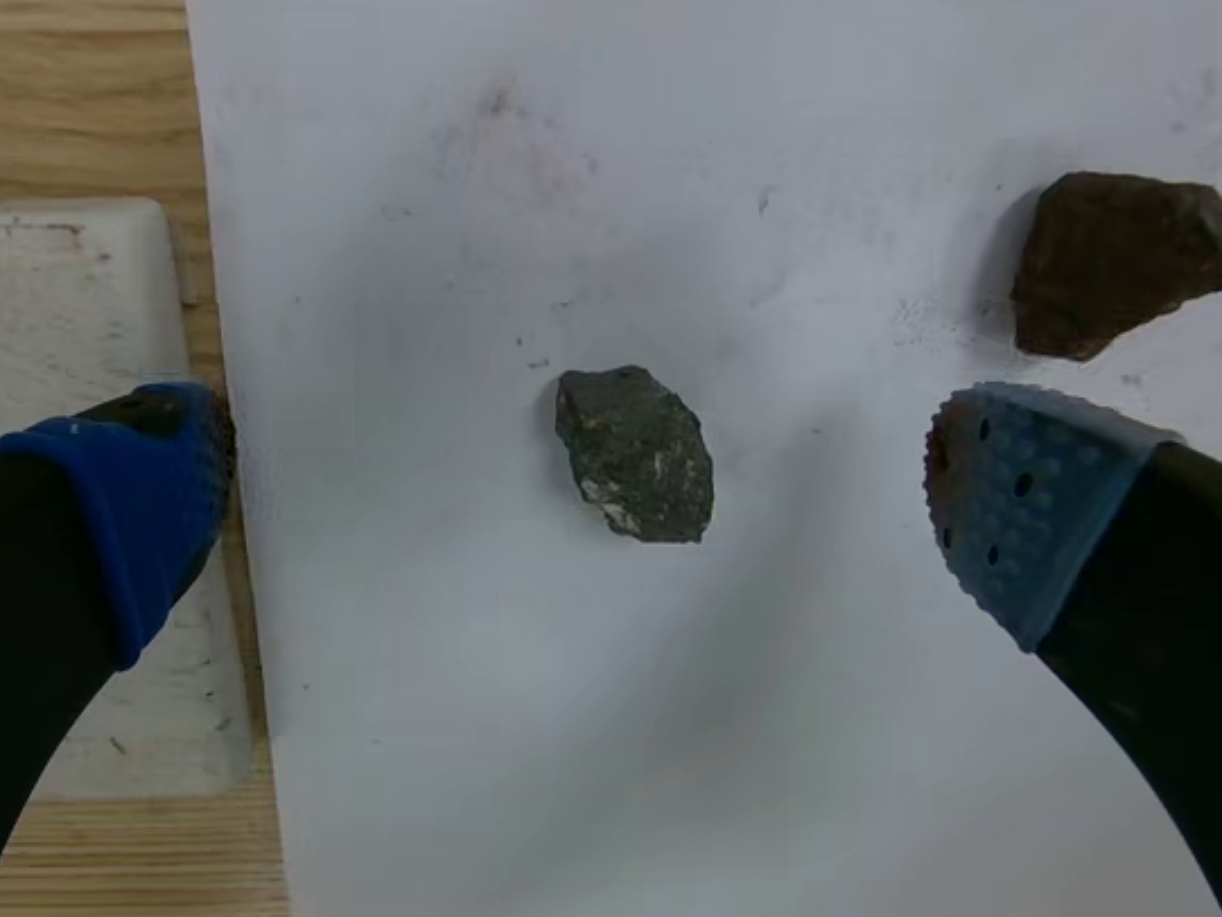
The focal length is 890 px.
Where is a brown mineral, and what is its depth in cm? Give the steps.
Pixel: (1114, 263)
Endpoints: (1115, 175), (1115, 339)
Size in pixels = 339 - 175 = 164 px
True size ≈ 2.3 cm
Depth = focal length * true size / size in pixels = 890 * 2.3 / 164 = 12.5 cm
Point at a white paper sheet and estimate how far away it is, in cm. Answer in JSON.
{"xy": [726, 773], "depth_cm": 17.0}
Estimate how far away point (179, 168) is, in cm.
12.8
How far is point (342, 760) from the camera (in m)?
0.166
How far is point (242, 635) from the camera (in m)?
0.156
